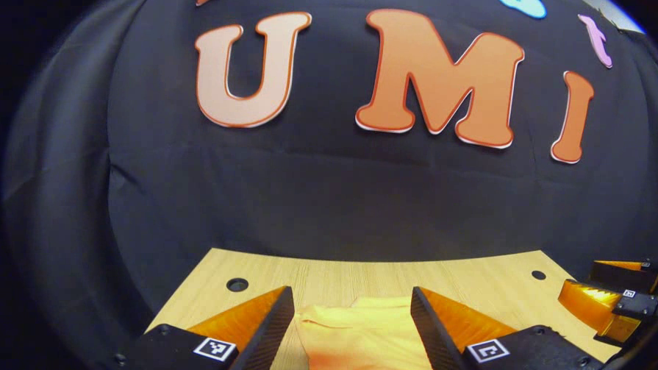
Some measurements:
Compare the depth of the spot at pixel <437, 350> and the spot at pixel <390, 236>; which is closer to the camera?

The spot at pixel <437, 350> is nearer the lens.

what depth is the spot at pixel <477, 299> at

It's roughly 422 millimetres from the lens.

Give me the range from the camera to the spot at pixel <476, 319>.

Its depth is about 84 millimetres.

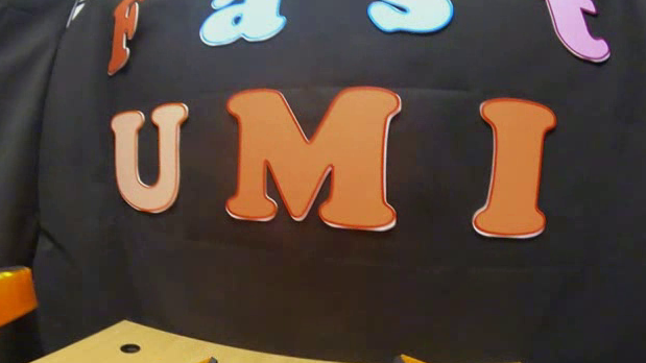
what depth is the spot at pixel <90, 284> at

It's roughly 697 millimetres from the lens.

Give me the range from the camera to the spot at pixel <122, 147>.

Its depth is about 737 millimetres.

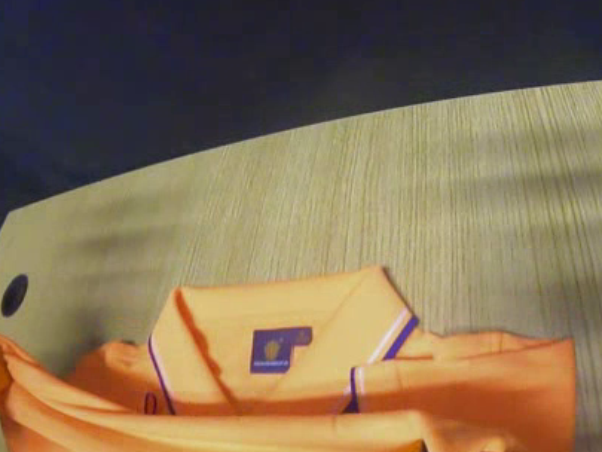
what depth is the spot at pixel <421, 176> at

It's roughly 288 millimetres from the lens.

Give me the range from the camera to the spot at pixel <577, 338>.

Its depth is about 188 millimetres.

